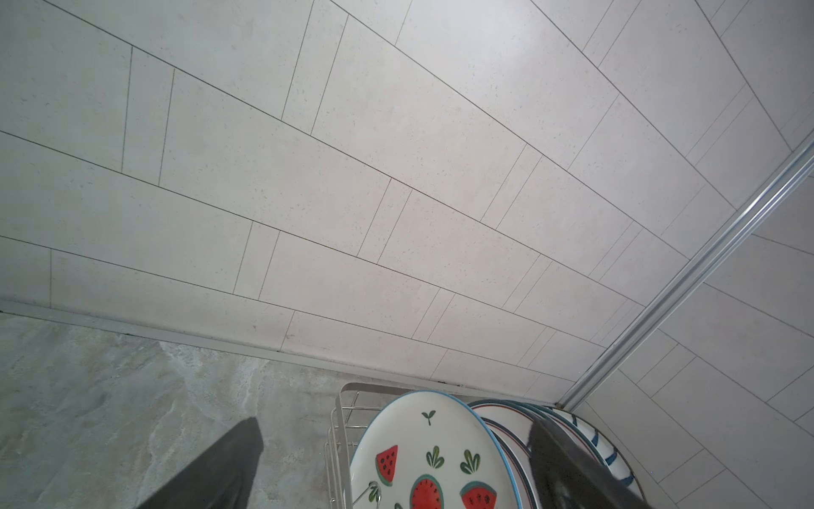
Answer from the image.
Query: Need to align with the plate at (427, 457): what's my horizontal and vertical correction?
Result: 3.8 centimeters to the right, then 20.2 centimeters down.
Query: After a 20 centimeters push forward along its pointing axis, is the end effector still shy of the plate at (427, 457)?
Result: Nope.
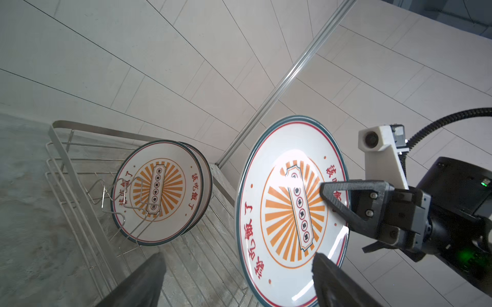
Query: Need to align with the dish rack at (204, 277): what's my horizontal and vertical correction?
Result: 6.9 centimeters to the left, then 28.0 centimeters down.
Query: After a 12 centimeters push forward along its pointing axis, is the end effector still shy of the dish rack?
Result: Yep.
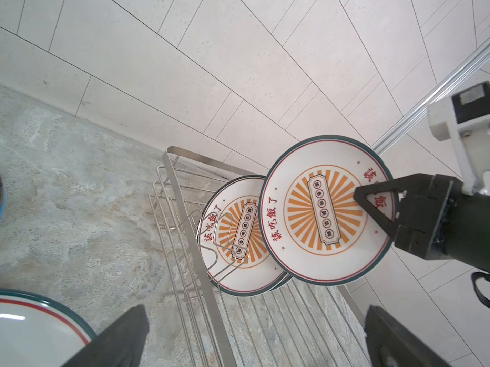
Query: Need to align with the dish rack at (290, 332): what's my horizontal and vertical correction?
Result: 6.9 centimeters to the right, then 33.2 centimeters down.
Query: After a 9 centimeters push forward along its pointing axis, is the end effector still shy of the white plate at (244, 271)?
Result: Yep.
